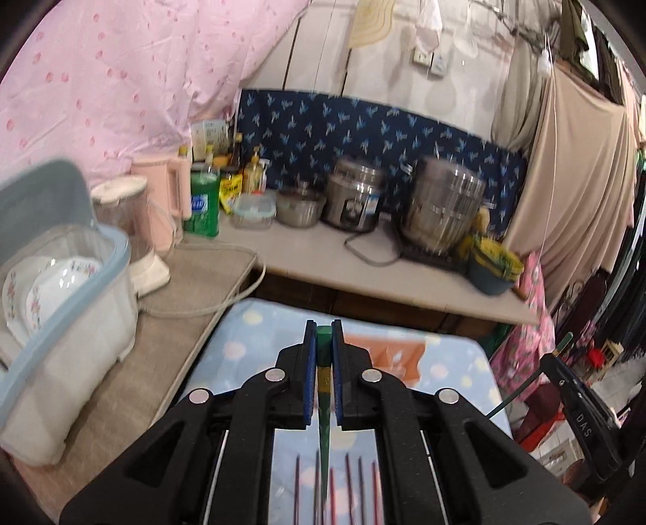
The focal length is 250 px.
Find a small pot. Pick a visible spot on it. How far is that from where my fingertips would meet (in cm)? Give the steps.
Where the fingertips would meet: at (323, 326), depth ≈ 13.1 cm
Small pot: at (299, 208), depth ≈ 85.6 cm
Ahead = object depth − fingertip depth = 85.6 − 13.1 = 72.5 cm
Right of the fingertips ≈ -8.6 cm
Down from the fingertips ≈ -22.2 cm
Straight-line distance = √(ahead² + right² + down²) = √(72.5² + (-8.6)² + (-22.2)²) = 76.3 cm
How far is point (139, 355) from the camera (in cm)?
31.7
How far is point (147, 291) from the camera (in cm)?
42.8
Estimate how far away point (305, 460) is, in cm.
29.9
